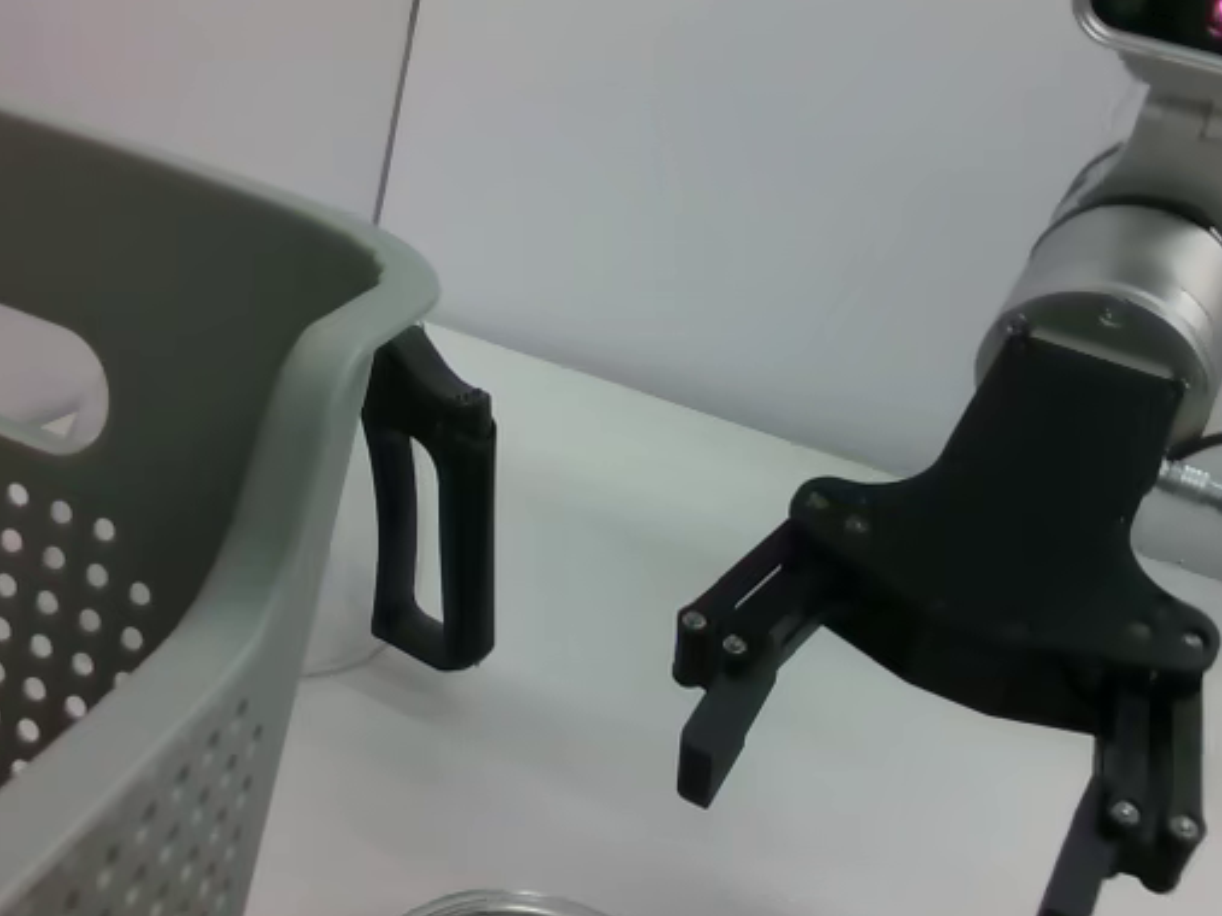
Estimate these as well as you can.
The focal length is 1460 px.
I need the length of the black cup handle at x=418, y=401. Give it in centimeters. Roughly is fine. 10
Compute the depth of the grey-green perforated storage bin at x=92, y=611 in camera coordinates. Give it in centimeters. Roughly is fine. 30
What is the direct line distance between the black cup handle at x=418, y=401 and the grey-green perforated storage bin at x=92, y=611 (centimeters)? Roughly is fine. 16
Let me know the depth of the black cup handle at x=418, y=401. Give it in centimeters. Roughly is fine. 44
